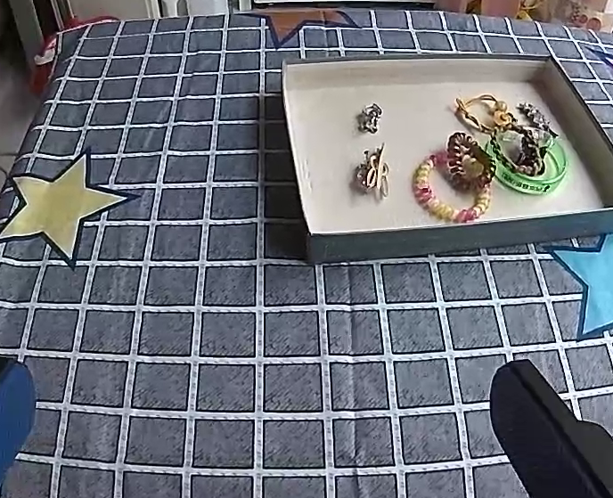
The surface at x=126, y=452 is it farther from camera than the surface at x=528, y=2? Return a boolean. False
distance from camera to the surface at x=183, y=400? 341 mm or so.
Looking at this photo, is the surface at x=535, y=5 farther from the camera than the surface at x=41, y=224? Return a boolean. True
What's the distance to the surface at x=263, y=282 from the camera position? 395 mm.
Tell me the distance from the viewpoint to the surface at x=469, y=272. Its depth is about 402 mm.
